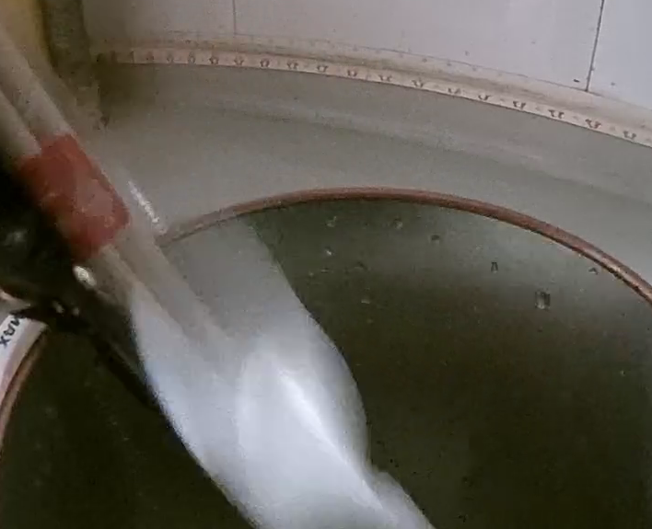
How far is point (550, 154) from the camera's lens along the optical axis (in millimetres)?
348

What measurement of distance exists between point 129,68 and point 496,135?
1.125ft

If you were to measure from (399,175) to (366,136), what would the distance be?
0.061 metres

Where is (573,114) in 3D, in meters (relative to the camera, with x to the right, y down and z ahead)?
(0.159, -0.100, 0.337)

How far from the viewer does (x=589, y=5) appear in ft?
0.998

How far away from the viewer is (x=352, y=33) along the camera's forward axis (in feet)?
1.304

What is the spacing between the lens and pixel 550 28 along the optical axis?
0.325 meters

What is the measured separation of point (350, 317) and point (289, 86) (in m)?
0.341

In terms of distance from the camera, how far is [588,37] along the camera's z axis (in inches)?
12.41

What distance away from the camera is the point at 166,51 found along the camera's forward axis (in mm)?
475

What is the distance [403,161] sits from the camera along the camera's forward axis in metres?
0.382

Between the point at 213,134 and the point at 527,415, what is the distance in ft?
1.180

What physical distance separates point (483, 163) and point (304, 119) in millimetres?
142

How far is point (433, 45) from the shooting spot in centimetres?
37.4

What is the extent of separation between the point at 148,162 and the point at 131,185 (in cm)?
3.3

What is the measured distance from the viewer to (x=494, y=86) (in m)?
0.364

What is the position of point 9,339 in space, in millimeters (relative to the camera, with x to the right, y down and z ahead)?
(-152, 33, 241)

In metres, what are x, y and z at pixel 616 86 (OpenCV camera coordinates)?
(0.186, -0.120, 0.323)
